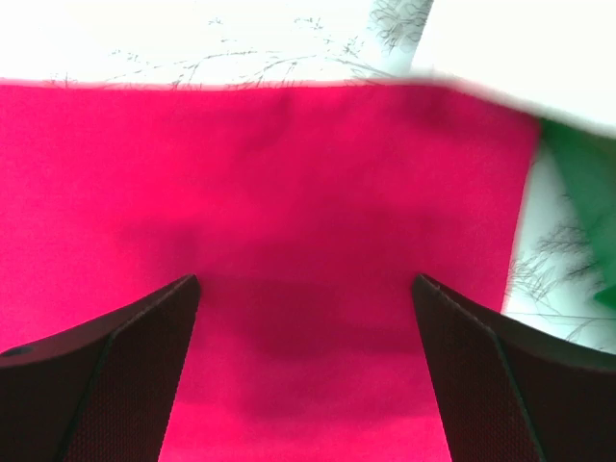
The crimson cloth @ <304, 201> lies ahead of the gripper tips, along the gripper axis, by 20 millimetres.
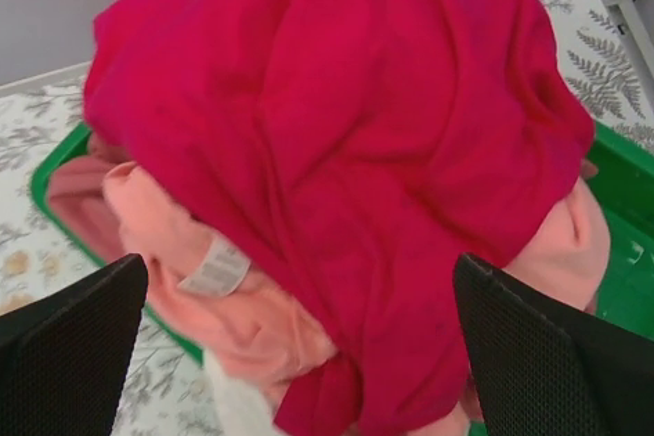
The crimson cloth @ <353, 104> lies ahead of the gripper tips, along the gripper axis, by 115 millimetres.
